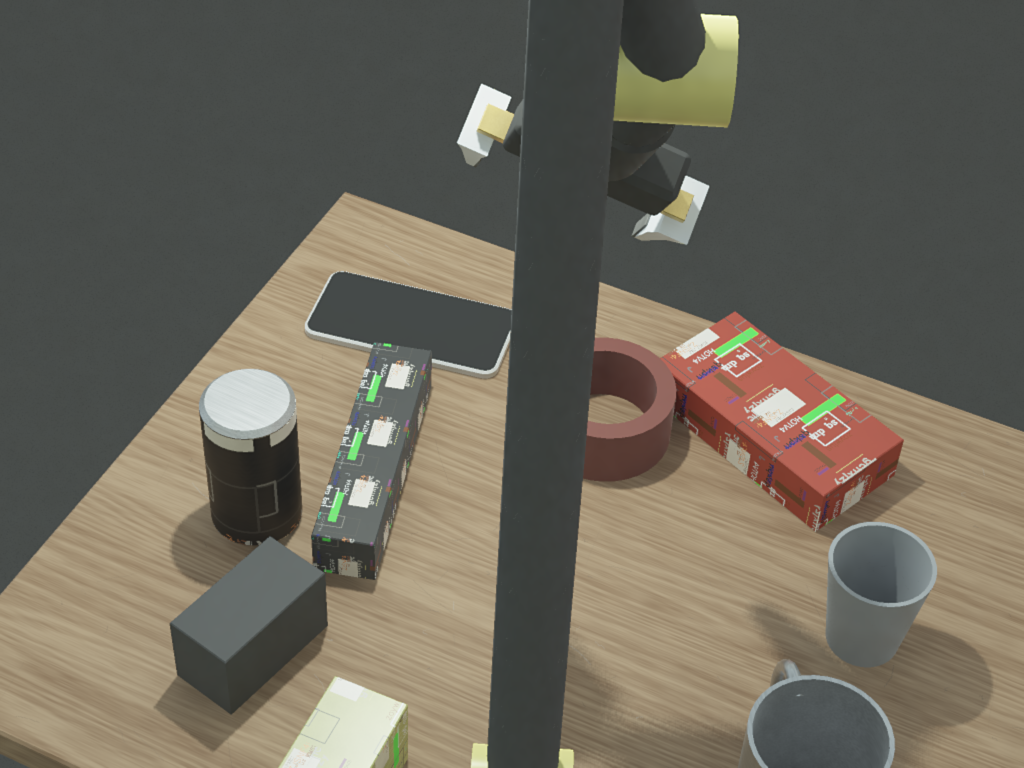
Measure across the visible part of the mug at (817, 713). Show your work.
Actual size ≈ 8.1 cm
Edges: (750, 713), (883, 713)
Size in the image = 883 − 750 = 133 px
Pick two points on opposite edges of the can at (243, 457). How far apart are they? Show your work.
Actual size ≈ 6.4 cm
Edges: (205, 460), (298, 453)
Size in the image = √((298 − 205)² + (460 − 453)²) = 93 px
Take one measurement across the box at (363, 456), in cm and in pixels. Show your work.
Actual size ≈ 5.0 cm
Edges: (339, 450), (406, 469)
Size in the image = √((406 − 339)² + (469 − 450)²) = 70 px
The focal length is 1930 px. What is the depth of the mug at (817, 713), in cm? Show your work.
Distance from the camera = focal length × actual size ÷ size in the image = 1930 × 8.1 ÷ 133 = 117.5 cm
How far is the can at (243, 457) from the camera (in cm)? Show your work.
Distance from the camera = focal length × actual size ÷ size in the image = 1930 × 6.4 ÷ 93 = 132.8 cm
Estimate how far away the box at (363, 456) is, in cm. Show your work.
Distance from the camera = focal length × actual size ÷ size in the image = 1930 × 5.0 ÷ 70 = 137.9 cm
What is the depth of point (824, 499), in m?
1.39
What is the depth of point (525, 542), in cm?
100.8
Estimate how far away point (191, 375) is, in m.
1.50
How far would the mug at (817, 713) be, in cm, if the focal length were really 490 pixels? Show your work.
Distance from the camera = focal length × actual size ÷ size in the image = 490 × 8.1 ÷ 133 = 29.8 cm
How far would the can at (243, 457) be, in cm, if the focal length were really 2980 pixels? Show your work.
Distance from the camera = focal length × actual size ÷ size in the image = 2980 × 6.4 ÷ 93 = 205.1 cm
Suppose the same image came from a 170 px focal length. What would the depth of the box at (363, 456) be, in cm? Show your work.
Distance from the camera = focal length × actual size ÷ size in the image = 170 × 5.0 ÷ 70 = 12.1 cm
